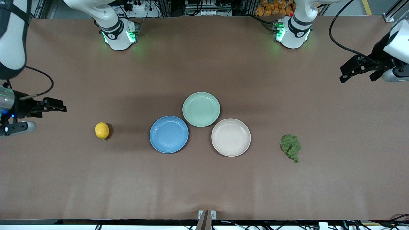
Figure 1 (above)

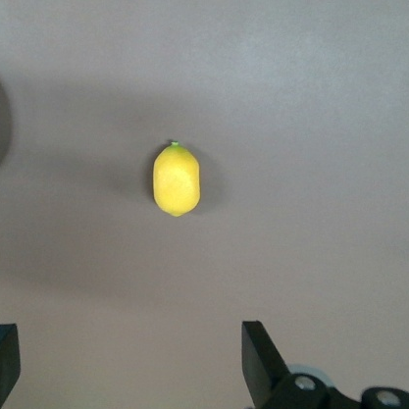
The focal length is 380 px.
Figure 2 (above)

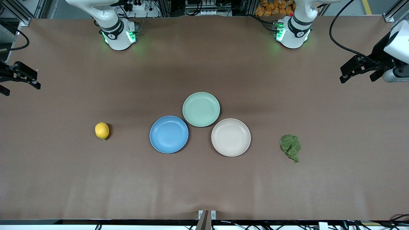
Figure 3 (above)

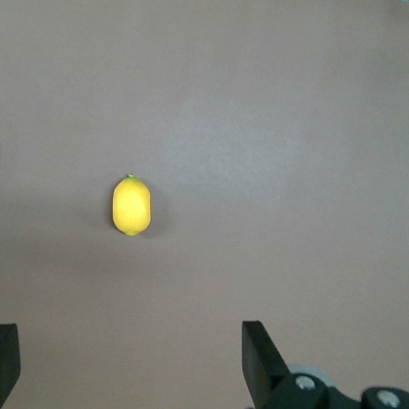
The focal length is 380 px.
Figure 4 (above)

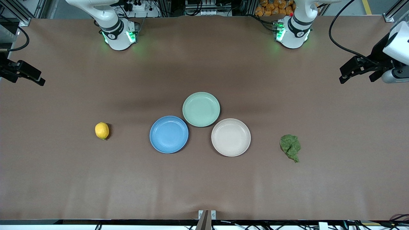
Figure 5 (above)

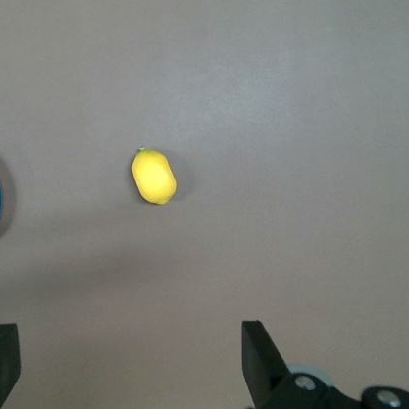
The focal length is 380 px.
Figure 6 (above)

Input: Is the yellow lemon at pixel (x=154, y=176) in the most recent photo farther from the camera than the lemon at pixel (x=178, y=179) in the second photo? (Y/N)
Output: Y.
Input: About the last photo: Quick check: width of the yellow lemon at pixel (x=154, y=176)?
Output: 57 millimetres.
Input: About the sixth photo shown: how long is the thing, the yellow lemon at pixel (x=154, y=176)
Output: 90 millimetres.
